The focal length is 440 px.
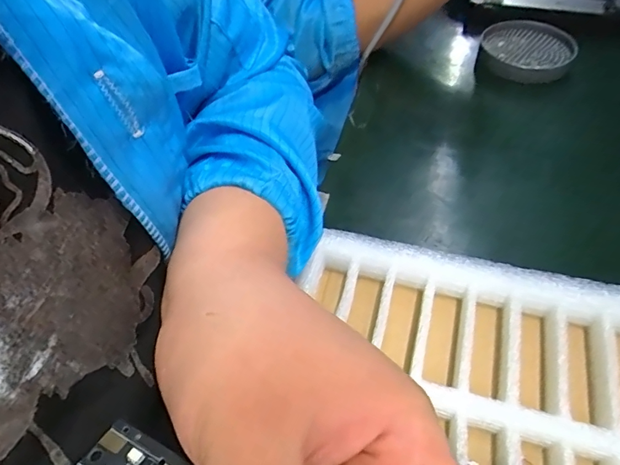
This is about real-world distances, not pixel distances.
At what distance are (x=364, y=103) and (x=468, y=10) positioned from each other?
31.8 cm

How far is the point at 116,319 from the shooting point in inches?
7.05

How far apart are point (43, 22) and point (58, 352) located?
11.7cm

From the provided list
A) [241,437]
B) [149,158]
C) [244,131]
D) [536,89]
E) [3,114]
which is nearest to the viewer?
[241,437]

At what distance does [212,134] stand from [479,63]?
18.81 inches

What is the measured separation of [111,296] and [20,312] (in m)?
0.030

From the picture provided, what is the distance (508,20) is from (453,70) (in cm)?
16.8

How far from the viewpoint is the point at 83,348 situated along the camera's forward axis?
175 mm

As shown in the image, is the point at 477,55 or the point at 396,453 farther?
the point at 477,55

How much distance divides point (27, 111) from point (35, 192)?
0.086 ft

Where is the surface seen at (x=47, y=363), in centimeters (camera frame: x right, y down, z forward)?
(-9.9, 4.9, 16.6)

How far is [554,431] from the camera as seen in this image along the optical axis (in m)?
0.221

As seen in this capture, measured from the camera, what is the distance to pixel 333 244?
11.51 inches

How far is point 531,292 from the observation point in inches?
10.62

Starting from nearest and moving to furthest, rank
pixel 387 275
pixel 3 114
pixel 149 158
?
1. pixel 3 114
2. pixel 149 158
3. pixel 387 275

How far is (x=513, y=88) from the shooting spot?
57.9 centimetres

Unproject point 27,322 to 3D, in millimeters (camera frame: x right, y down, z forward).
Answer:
(-101, 32, 158)

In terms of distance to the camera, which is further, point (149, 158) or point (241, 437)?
point (149, 158)

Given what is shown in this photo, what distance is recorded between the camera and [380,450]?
0.402 feet

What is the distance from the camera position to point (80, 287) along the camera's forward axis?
6.50 inches

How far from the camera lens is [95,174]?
16.1 centimetres

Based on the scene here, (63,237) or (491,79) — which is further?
(491,79)

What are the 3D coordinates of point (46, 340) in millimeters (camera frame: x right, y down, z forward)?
(-99, 40, 165)
